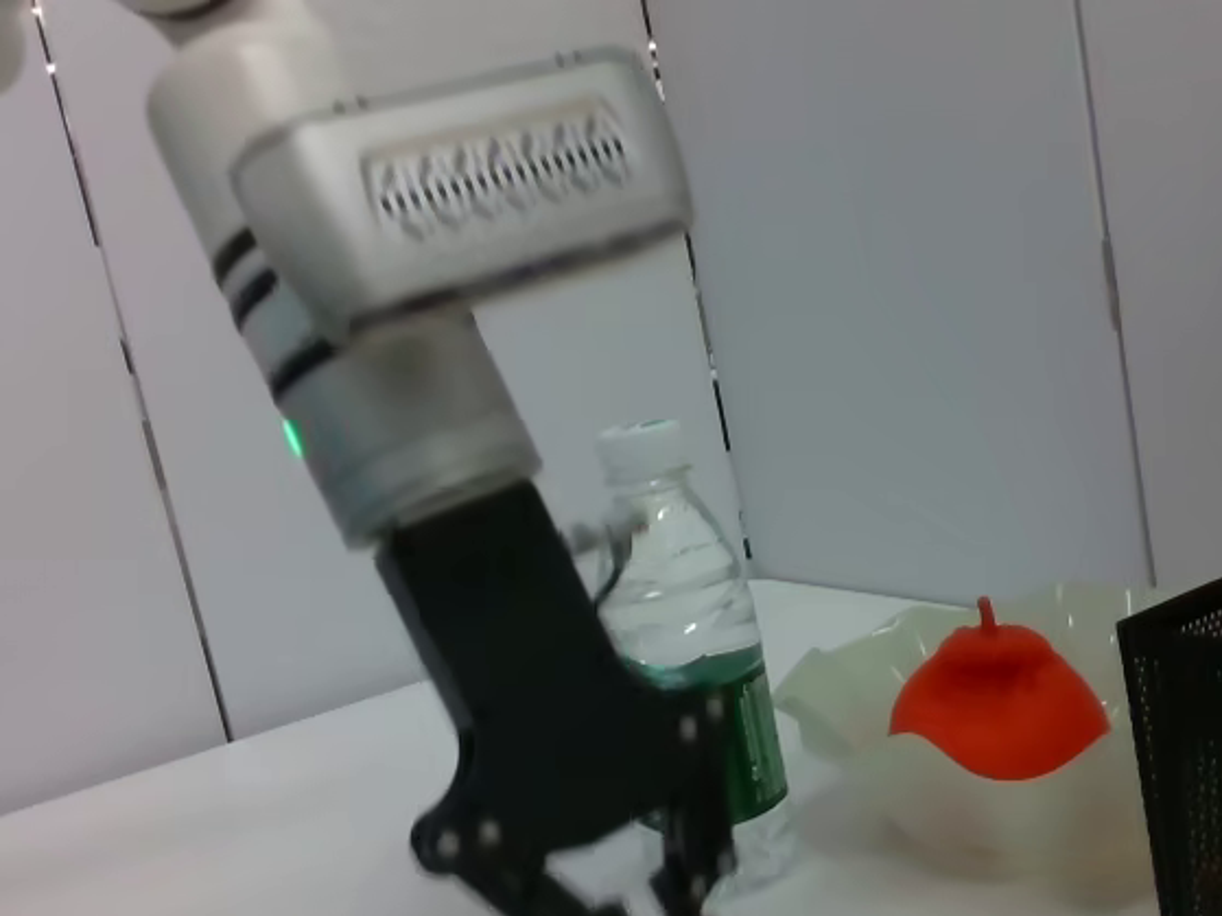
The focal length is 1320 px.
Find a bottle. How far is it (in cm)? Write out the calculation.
Pixel: (678, 611)
Edge pixels: (606, 431), (786, 867)
Size in pixels = √((786 − 606)² + (867 − 431)²) = 472 px
True size ≈ 17.8 cm
Distance = focal length × true size ÷ size in pixels = 1320 × 17.8 ÷ 472 = 49.8 cm
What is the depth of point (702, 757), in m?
0.38
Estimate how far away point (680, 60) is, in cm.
98.4
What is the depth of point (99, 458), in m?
0.84
